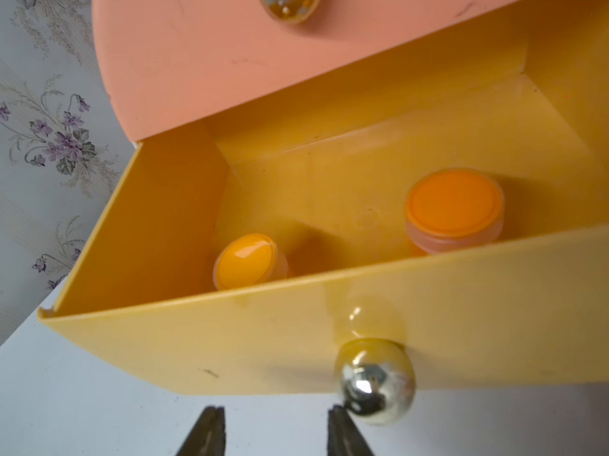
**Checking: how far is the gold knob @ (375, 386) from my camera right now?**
90 millimeters, roughly.

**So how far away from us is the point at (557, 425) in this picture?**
The depth is 186 millimeters.

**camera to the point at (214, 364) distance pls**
Looks like 117 millimeters.

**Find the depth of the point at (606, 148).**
Roughly 146 millimeters.

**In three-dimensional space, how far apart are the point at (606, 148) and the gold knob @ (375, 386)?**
They're about 136 millimeters apart.

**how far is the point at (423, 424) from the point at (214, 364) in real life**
Around 151 millimeters, point to point.

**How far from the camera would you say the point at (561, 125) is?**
The depth is 167 millimeters.

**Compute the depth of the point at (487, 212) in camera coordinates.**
The point at (487, 212) sits about 129 millimeters away.

